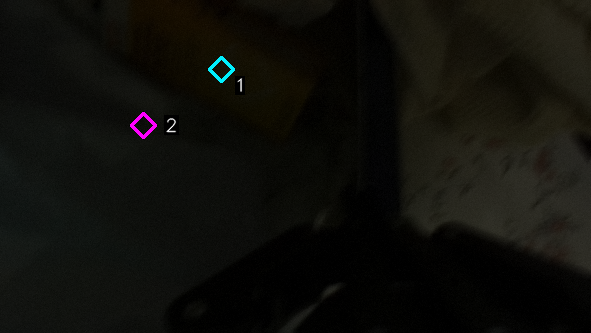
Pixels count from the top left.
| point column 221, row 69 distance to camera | 0.189 m |
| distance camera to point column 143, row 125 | 0.192 m |
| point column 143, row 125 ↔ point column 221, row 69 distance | 0.054 m |
